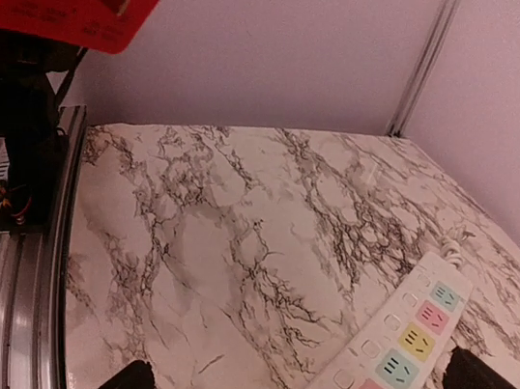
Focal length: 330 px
(1) Which of the red cube at <78, 13> or the strip at <392, 375> would a wiper moving upward from the image's bottom border reach sooner? Answer in JSON.
Solution: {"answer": "the strip"}
(2) Nudging the strip at <392, 375> sideways with fingers on its right side in the camera's view: toward the gripper or away from the gripper? Answer in JSON.
Solution: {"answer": "toward the gripper"}
(3) If a sheet were pulled sideways across the picture so it covered the strip at <392, 375> before the red cube at <78, 13>, which side would it come from, left or right? Answer in JSON.
Solution: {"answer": "right"}
(4) To put the red cube at <78, 13> dead centre, is aiming the camera a bit more to the left the correct fix? Answer in JSON.
Solution: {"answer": "yes"}
